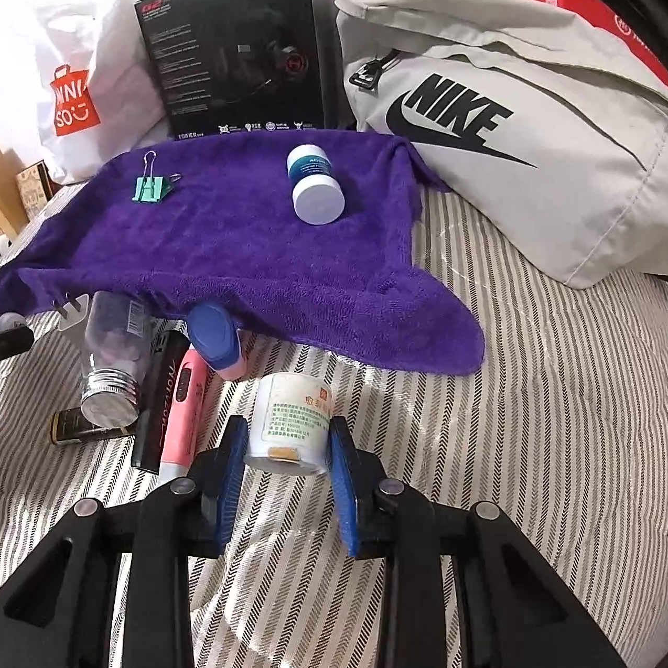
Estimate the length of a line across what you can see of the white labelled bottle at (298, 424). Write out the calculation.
Real span ≈ 2.6 cm
Opposite edges: (251, 421), (329, 426)
Apparent span = √((329 - 251)² + (426 - 421)²) = 78 px
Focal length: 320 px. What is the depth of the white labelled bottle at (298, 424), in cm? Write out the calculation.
Distance from the camera = focal length · real span / apparent span = 320 · 2.6 / 78 = 10.7 cm
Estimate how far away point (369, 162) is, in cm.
24.4
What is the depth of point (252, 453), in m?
0.10
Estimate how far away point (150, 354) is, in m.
0.17
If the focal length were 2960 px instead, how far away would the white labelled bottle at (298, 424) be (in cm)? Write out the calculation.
Distance from the camera = focal length · real span / apparent span = 2960 · 2.6 / 78 = 98.7 cm
